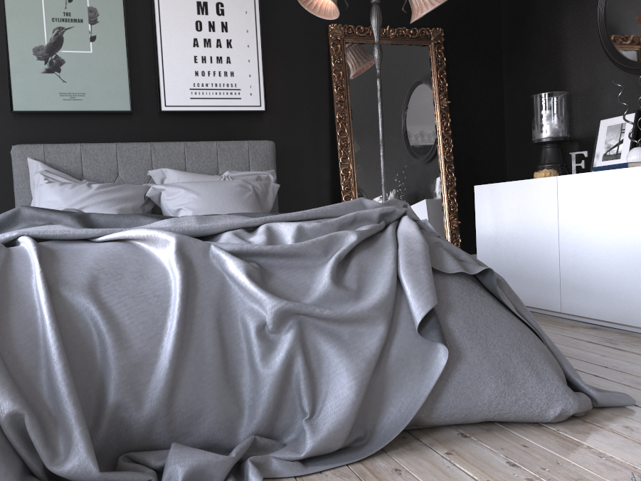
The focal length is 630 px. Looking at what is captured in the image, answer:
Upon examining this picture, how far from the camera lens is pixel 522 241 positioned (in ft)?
13.9

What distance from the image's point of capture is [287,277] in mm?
2055

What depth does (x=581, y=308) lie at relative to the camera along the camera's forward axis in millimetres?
3738

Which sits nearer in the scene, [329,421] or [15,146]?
[329,421]

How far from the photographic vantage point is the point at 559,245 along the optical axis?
3.89m

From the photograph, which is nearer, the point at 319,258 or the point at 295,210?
the point at 319,258

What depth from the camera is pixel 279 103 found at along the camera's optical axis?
483cm

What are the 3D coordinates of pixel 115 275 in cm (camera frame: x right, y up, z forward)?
(-63, -11, 193)

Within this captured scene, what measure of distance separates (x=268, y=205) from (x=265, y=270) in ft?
7.38

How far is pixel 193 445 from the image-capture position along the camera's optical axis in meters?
1.81

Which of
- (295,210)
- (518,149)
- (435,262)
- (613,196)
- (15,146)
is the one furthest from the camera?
(518,149)

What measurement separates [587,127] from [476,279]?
274cm

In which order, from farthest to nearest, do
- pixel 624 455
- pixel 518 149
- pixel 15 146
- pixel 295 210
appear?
pixel 518 149
pixel 295 210
pixel 15 146
pixel 624 455

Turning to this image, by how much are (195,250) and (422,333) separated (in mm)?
767

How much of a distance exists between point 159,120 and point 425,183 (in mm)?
2117

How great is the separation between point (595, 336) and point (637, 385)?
98 centimetres

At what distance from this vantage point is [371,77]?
4994 millimetres

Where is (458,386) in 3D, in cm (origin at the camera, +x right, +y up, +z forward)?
(44, -46, 201)

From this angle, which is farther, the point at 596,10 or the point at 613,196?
the point at 596,10

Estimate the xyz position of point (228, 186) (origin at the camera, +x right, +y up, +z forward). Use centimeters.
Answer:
(-60, 35, 406)

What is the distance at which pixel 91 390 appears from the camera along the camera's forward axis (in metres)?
1.74

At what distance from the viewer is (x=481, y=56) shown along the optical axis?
537 cm

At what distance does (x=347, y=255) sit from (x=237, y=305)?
0.43 metres
